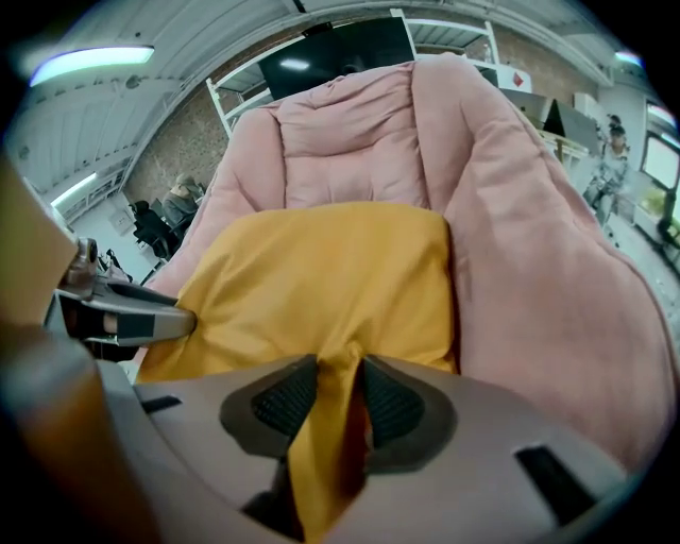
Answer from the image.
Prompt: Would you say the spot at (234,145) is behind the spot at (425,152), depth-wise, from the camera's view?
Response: Yes

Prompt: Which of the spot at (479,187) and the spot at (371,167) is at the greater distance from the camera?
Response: The spot at (371,167)

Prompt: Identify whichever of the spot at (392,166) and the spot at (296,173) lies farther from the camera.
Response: The spot at (296,173)

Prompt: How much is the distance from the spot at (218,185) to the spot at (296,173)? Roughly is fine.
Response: 0.19 metres

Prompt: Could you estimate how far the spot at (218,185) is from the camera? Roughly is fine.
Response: 0.29 metres

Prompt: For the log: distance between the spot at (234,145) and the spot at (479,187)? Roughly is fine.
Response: 0.51 metres

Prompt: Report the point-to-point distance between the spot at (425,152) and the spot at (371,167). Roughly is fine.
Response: 0.11 metres

